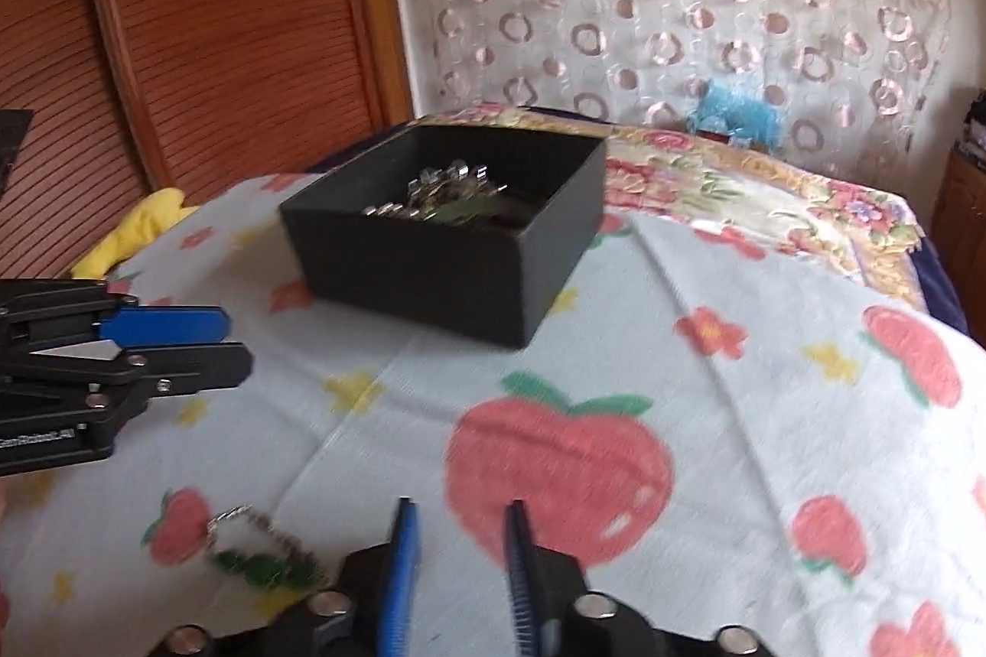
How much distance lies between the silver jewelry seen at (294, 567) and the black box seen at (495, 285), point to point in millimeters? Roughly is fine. Around 124 mm, point to point.
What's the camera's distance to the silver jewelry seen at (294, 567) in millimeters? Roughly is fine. I'd say 142 mm.
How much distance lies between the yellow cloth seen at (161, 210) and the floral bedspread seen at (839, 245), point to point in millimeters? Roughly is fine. Around 1237 mm.
